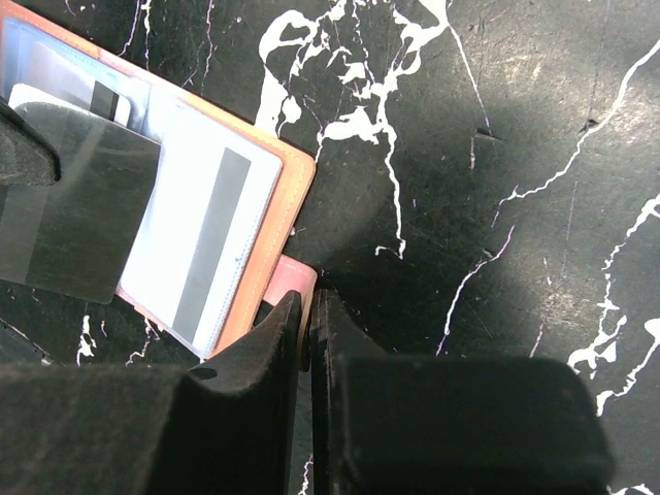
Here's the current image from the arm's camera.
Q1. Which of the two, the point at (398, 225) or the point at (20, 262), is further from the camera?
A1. point at (20, 262)

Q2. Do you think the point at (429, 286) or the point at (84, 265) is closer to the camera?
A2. point at (429, 286)

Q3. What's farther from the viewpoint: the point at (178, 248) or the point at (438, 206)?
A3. point at (178, 248)

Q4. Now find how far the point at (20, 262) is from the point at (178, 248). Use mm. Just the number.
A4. 71

